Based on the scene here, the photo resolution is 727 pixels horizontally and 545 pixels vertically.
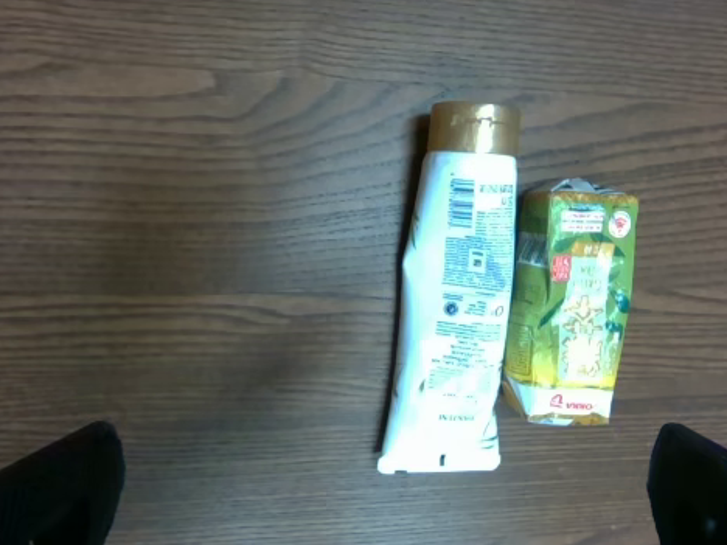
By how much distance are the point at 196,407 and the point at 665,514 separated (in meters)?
0.252

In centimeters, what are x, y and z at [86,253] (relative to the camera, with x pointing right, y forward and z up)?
(-14.8, 27.3, 1.0)

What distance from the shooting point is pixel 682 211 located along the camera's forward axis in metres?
0.318

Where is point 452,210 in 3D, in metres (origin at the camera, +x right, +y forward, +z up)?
(0.046, 0.260, 0.032)

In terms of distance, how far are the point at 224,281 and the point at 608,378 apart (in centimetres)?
21.8

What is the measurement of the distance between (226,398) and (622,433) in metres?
0.253

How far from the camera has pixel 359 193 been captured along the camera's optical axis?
28.9 cm

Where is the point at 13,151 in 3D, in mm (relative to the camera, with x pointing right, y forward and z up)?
(-181, 264, 63)

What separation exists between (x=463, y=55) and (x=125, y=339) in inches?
9.82

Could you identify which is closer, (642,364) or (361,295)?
(361,295)

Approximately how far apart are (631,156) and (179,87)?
270mm

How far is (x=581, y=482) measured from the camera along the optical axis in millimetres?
323

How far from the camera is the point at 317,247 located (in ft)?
0.945

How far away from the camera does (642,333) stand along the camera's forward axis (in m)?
0.321

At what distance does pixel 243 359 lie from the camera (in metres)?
0.288

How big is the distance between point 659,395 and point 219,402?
11.02 inches

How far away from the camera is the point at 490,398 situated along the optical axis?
0.285 m

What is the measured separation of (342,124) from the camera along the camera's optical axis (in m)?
0.285

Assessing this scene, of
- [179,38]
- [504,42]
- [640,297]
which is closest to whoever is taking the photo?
[179,38]

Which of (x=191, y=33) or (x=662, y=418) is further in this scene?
(x=662, y=418)

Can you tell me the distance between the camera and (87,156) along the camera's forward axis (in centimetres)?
26.9

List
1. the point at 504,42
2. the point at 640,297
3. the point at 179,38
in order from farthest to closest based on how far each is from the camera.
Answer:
the point at 640,297 > the point at 504,42 > the point at 179,38

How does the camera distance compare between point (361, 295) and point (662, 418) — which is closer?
point (361, 295)
